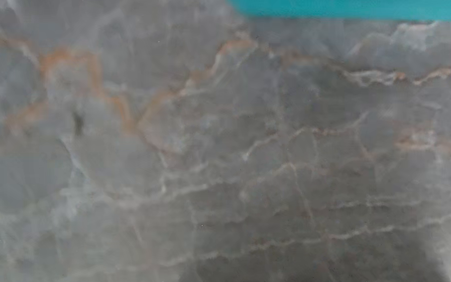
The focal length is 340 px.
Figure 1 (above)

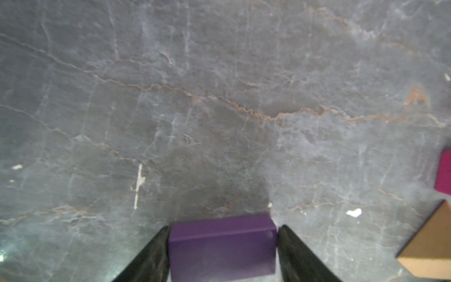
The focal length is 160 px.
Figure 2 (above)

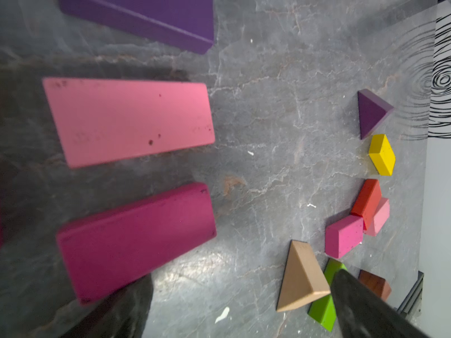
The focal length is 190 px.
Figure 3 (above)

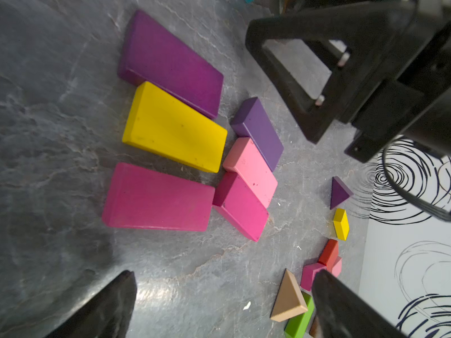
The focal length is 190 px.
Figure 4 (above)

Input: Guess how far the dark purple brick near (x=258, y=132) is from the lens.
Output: About 6.3 inches
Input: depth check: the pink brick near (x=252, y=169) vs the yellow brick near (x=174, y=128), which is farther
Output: The pink brick
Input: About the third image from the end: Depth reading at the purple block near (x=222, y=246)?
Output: About 3.4 inches
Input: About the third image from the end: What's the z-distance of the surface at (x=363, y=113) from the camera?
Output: About 4.0 inches
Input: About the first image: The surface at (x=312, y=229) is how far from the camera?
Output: About 3.6 inches
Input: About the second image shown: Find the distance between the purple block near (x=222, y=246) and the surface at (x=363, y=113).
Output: About 4.6 inches
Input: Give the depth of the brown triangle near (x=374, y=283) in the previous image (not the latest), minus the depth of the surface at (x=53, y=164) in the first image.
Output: 5.0 inches
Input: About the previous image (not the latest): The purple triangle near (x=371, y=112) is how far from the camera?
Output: About 8.5 inches
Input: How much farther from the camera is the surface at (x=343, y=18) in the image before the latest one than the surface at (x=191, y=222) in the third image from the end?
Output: 4.0 inches
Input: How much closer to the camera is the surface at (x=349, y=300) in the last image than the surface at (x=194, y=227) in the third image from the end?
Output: 0.8 inches
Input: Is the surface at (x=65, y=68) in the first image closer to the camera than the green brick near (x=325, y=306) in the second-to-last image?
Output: Yes
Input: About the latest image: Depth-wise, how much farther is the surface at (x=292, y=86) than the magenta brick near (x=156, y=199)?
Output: About 0.9 inches
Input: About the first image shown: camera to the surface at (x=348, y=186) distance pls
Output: About 3.4 inches
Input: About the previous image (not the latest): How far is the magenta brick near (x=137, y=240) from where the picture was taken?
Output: About 3.3 inches
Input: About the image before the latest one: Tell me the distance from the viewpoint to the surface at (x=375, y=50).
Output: About 9.7 inches
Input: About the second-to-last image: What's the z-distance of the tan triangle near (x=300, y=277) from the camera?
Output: About 5.8 inches
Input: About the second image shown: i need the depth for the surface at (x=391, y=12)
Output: About 3.8 inches
